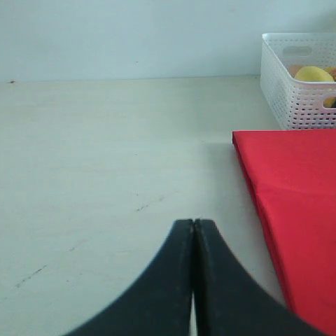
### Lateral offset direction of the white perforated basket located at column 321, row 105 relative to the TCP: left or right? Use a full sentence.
From the hand's current position, the white perforated basket located at column 321, row 105 is to the right.

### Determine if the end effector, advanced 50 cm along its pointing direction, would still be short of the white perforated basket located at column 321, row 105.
Nope

